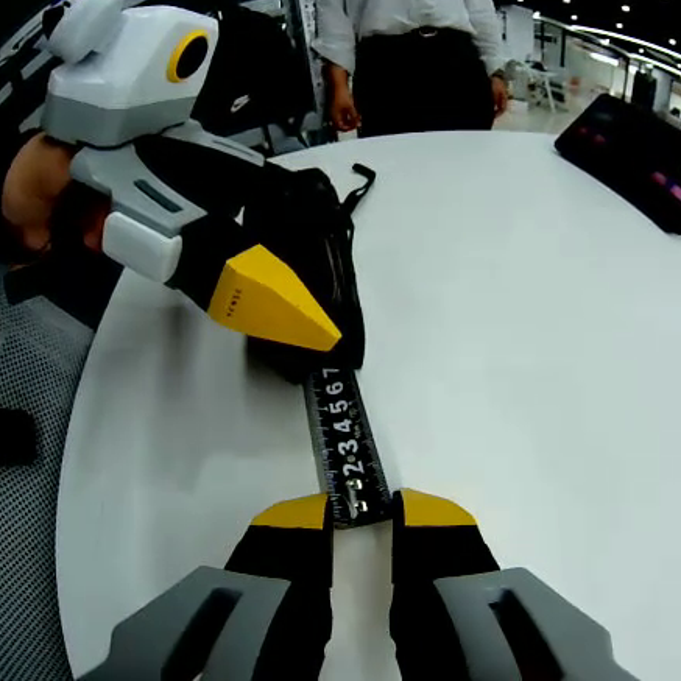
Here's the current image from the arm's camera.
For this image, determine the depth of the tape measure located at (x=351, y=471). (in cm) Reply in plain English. The distance from the camera to the tape measure located at (x=351, y=471) is 11.1 cm.
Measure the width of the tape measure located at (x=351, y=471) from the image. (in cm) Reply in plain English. The width across the tape measure located at (x=351, y=471) works out to 2.2 cm.
